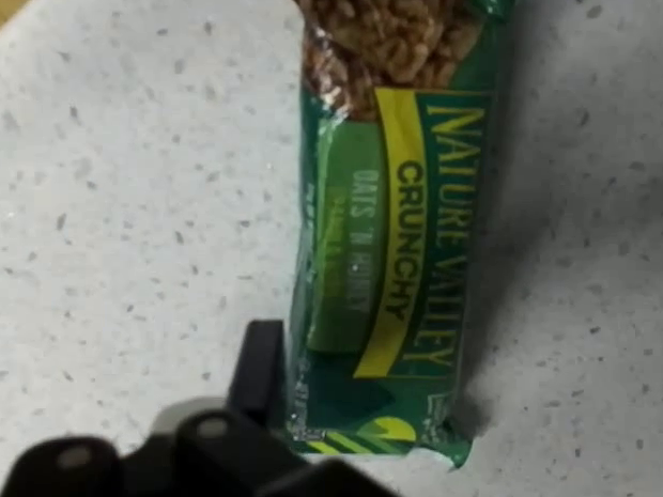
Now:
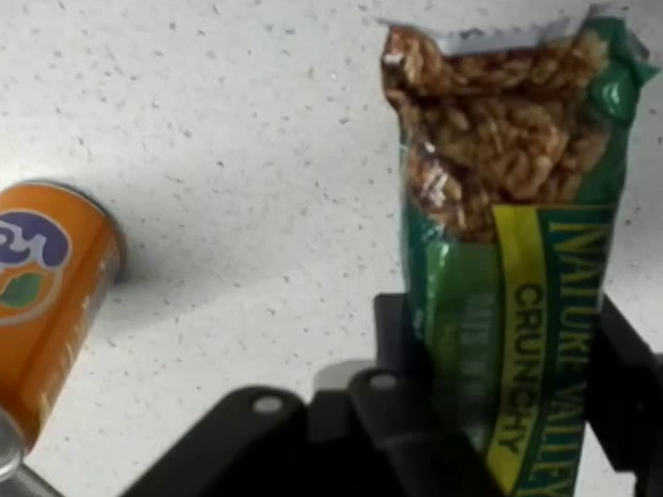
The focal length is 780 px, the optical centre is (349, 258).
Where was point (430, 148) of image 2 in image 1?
moved
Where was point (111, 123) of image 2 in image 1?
out of view
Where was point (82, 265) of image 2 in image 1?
out of view
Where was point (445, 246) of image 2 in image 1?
moved
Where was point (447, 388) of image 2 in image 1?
moved
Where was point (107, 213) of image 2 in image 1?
out of view
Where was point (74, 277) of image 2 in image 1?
out of view
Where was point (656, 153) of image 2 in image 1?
out of view
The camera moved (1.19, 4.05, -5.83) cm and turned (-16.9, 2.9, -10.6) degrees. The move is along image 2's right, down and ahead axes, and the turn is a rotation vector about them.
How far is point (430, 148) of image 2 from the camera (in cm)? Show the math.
Same point in image 1: it moved, so can't triangulate
Depth ≈ 12.8 cm
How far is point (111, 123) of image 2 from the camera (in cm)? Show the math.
Same point in image 1: out of view, so can't triangulate
Depth ≈ 28.8 cm
